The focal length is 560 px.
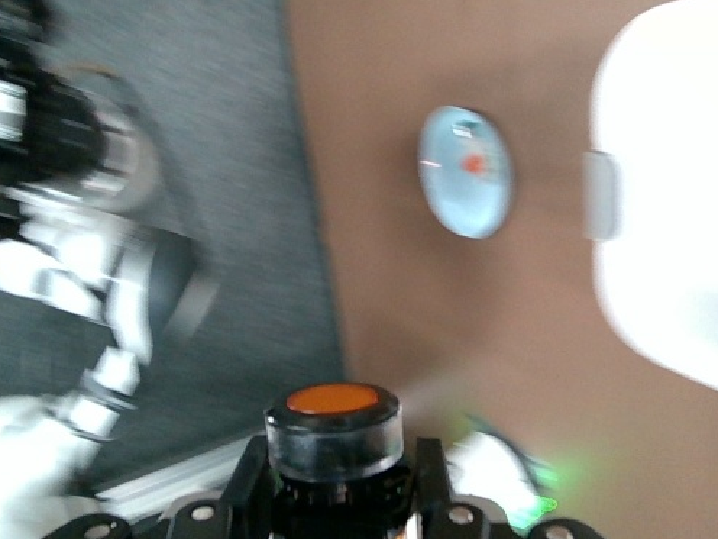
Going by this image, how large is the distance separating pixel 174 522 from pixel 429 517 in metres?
0.053

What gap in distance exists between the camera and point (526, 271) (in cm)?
73.8

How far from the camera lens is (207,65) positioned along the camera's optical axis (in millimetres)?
1276

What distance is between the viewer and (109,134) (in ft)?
1.179

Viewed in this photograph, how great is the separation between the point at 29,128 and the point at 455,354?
777 millimetres

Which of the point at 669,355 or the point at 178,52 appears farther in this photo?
the point at 178,52

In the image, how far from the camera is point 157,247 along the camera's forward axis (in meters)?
0.378

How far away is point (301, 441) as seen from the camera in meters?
0.133

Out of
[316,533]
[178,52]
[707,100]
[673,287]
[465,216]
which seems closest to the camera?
[316,533]

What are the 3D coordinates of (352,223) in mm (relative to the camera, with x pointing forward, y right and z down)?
(1245, -13, -101)

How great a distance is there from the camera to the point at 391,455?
0.455 feet

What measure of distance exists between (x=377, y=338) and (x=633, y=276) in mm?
928

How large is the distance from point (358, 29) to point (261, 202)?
0.528m

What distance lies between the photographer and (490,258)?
80.7cm

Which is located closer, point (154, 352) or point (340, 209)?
point (154, 352)

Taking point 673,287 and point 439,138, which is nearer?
point 673,287

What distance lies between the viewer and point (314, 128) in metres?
1.312

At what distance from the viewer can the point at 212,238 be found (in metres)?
1.362

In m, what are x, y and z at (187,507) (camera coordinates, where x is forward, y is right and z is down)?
(0.120, -0.036, 0.051)

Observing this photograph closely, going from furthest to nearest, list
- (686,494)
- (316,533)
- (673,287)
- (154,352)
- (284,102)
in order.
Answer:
(284,102) → (686,494) → (154,352) → (673,287) → (316,533)

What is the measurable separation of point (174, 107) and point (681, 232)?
1161 mm

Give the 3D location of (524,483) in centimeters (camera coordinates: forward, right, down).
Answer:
(86.0, 25.9, 33.3)

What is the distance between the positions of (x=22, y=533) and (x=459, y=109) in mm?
677
